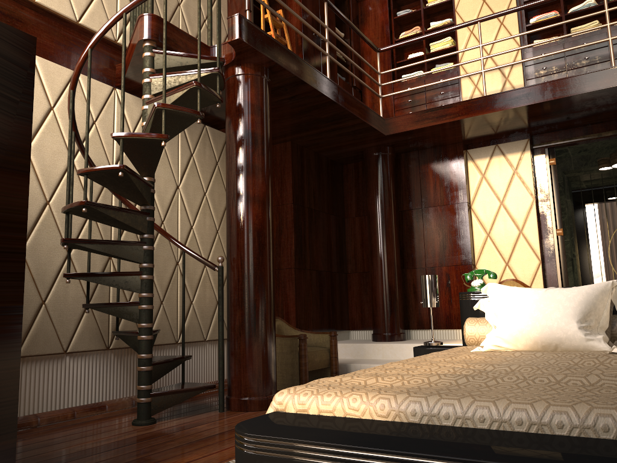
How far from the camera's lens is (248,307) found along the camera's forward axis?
3.28 meters

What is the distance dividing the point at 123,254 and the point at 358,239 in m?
3.23

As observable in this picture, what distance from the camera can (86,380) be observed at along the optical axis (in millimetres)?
3275

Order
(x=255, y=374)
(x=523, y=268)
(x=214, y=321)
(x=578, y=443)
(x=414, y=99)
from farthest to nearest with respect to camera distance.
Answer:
(x=414, y=99) > (x=523, y=268) > (x=214, y=321) > (x=255, y=374) > (x=578, y=443)

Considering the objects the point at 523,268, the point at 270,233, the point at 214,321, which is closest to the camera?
the point at 270,233

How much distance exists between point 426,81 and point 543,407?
203 inches

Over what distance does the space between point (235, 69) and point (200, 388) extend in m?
2.03

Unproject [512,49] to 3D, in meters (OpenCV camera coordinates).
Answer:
(1.74, -1.55, 4.55)

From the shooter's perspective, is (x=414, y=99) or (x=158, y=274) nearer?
(x=158, y=274)

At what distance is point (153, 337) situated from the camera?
10.4 ft

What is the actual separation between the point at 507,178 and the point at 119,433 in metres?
4.06

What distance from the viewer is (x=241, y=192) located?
3394mm

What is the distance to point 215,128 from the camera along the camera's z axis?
470cm

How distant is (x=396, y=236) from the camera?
5291mm

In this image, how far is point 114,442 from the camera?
2.51 m

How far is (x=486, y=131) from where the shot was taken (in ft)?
16.5

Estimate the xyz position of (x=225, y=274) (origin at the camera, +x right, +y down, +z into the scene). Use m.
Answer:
(-0.69, 0.36, 4.46)

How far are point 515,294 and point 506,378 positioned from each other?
99 centimetres

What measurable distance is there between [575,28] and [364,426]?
525 centimetres

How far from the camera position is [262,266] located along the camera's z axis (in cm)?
335

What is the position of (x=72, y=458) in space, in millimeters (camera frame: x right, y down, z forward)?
(-985, 947, 2232)

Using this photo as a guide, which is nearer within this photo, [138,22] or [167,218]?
[138,22]

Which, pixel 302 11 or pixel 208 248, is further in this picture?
pixel 302 11
